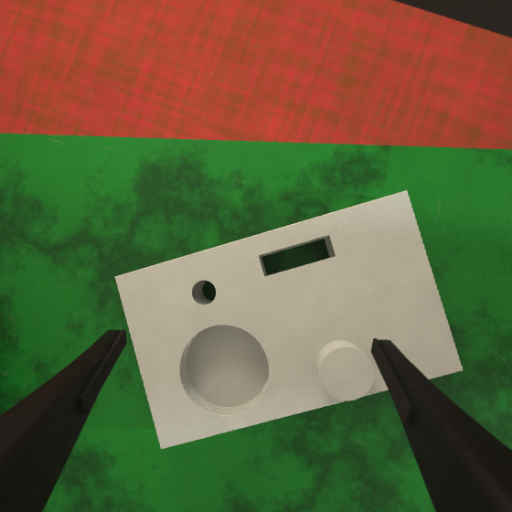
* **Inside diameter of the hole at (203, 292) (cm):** 1.3
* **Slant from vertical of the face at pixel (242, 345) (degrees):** 90
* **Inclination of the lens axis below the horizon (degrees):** 85
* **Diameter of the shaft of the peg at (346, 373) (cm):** 2.4
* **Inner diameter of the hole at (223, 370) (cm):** 4.6
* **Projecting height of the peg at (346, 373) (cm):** 1.6
